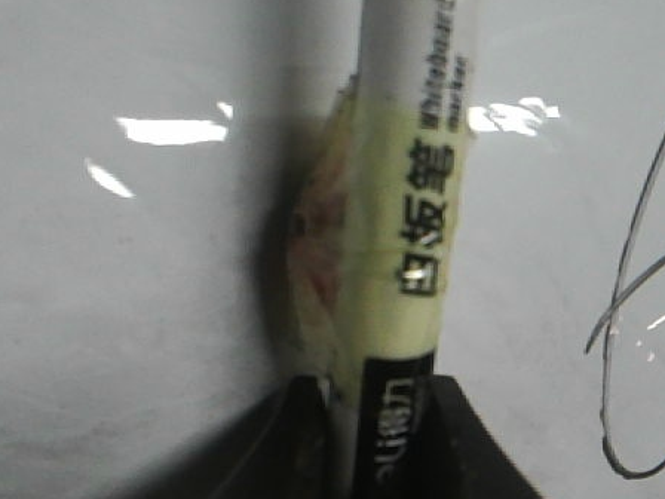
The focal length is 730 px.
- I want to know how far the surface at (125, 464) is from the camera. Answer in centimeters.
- 11.5 centimeters
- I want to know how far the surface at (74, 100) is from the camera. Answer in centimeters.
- 9.9 centimeters
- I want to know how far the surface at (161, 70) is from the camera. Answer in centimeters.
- 10.3 centimeters
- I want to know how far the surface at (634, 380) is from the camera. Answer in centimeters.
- 16.6 centimeters
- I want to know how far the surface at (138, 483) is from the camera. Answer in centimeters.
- 11.7 centimeters
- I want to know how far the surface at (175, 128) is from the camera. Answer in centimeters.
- 10.6 centimeters
